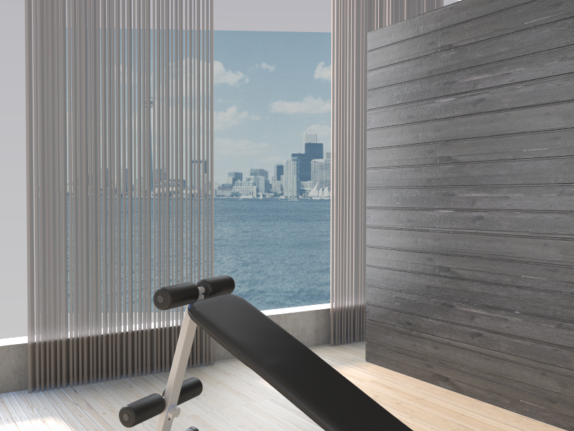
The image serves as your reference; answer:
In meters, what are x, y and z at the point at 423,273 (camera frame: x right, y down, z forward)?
(0.80, 0.34, 3.68)

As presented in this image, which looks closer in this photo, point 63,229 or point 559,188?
point 559,188

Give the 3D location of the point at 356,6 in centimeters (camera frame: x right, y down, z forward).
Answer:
(51, -153, 462)

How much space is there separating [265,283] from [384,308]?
2962 centimetres

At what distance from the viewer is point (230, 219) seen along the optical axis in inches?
1309

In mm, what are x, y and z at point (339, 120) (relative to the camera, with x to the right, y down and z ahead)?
(379, -686, 4562)

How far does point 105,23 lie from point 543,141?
250 cm

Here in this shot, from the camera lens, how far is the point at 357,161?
4638 mm

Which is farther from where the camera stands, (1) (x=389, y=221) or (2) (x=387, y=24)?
(2) (x=387, y=24)

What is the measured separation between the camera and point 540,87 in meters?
2.98

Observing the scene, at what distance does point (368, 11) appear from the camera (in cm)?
467

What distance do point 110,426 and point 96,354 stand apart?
0.78 meters

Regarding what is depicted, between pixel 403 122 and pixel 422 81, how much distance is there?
0.90 ft

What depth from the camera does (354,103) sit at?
4.67 m

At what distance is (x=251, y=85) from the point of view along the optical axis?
3310 centimetres

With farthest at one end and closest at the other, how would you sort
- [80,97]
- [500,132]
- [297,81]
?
[297,81], [80,97], [500,132]

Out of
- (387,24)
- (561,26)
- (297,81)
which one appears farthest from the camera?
(297,81)

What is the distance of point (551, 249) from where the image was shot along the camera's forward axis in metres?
2.94

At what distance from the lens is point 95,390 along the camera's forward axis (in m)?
3.55

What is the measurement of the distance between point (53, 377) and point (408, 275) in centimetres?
211

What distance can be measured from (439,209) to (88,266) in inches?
80.4

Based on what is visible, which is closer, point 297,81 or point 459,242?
point 459,242

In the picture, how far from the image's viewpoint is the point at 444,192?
138 inches
